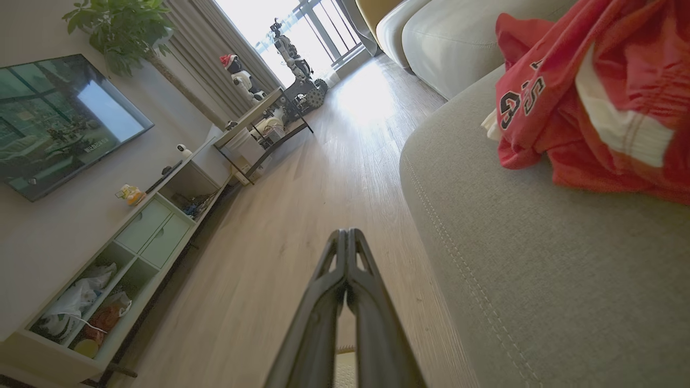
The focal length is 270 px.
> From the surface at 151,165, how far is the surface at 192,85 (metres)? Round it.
1.4 metres
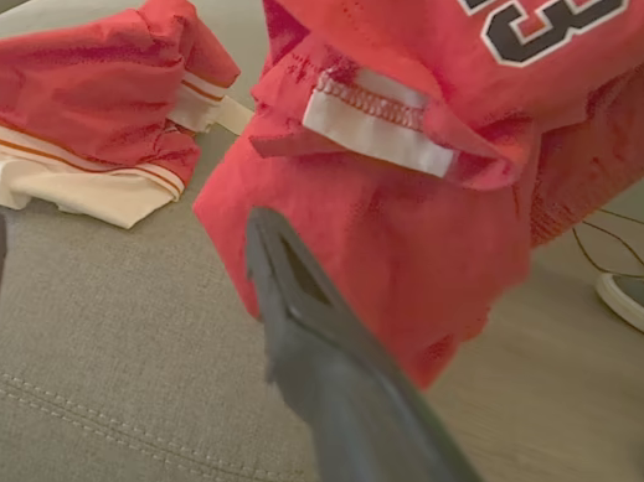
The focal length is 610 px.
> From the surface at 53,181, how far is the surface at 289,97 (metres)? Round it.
0.3 metres
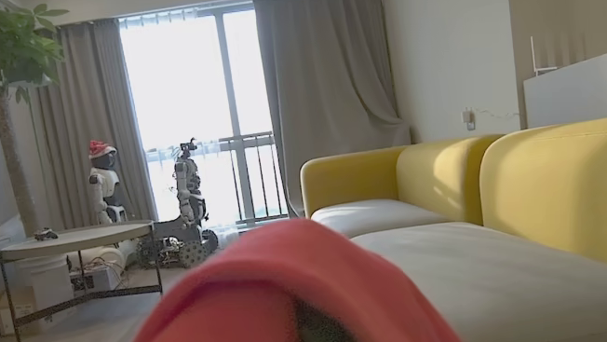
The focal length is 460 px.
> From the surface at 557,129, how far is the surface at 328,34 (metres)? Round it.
2.7 metres
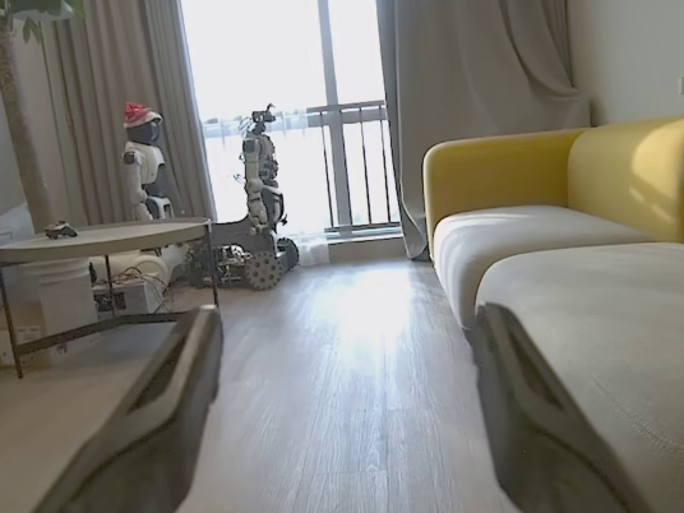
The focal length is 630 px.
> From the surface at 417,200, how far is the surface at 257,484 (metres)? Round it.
2.4 metres
